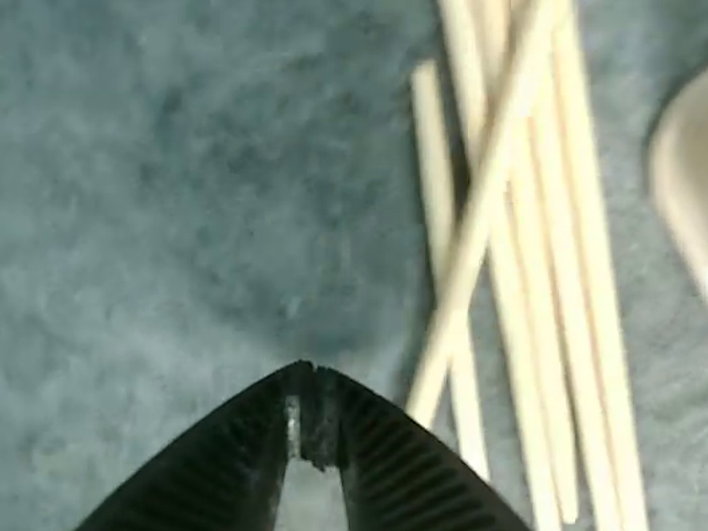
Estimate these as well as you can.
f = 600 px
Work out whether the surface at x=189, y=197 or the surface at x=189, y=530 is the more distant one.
surface at x=189, y=197
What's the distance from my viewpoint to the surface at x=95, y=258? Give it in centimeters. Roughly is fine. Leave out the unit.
12
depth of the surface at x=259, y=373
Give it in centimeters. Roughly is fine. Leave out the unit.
13
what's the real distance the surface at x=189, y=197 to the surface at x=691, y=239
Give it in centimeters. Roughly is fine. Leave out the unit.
10
